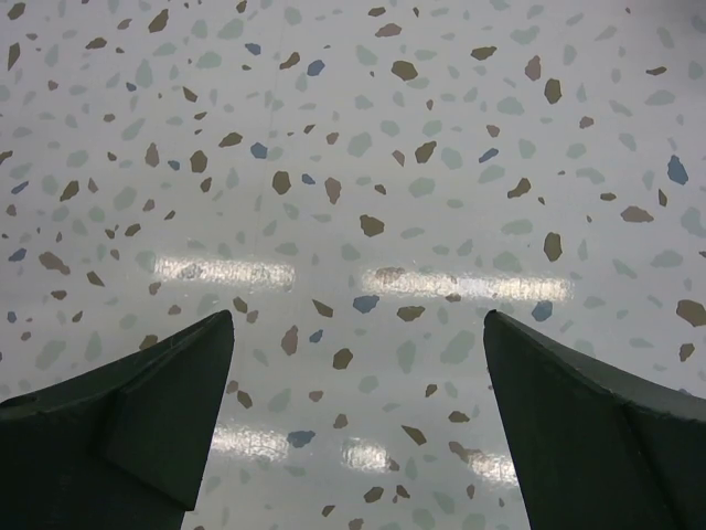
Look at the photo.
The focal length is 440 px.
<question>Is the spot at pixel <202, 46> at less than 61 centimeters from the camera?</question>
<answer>Yes</answer>
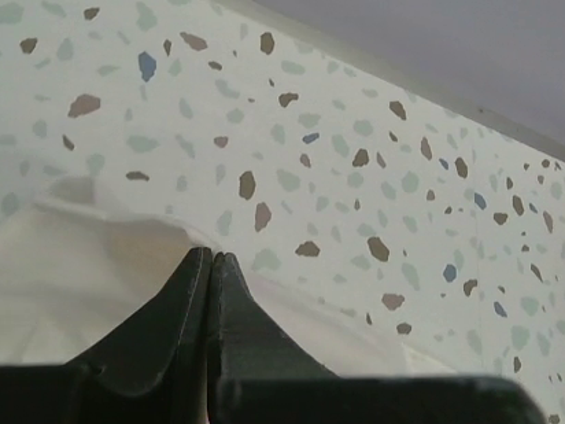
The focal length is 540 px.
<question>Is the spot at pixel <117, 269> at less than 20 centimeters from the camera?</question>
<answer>No</answer>
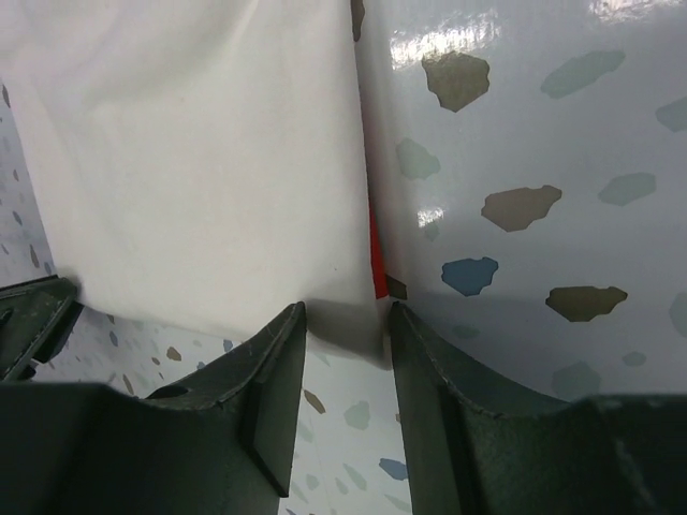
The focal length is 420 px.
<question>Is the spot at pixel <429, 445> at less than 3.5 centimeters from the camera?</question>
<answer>No</answer>
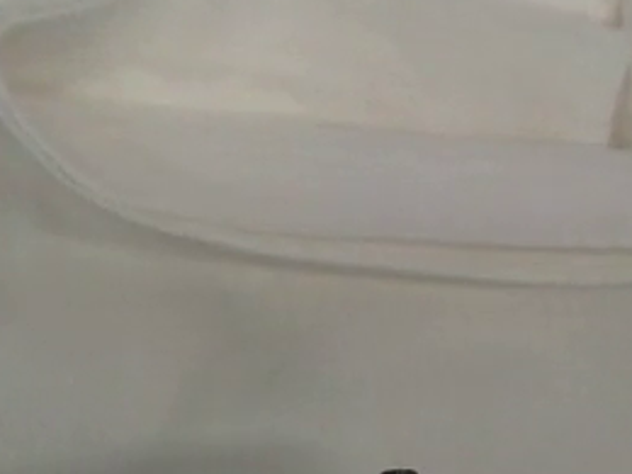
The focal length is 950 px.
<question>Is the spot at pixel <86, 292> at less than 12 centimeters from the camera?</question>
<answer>No</answer>
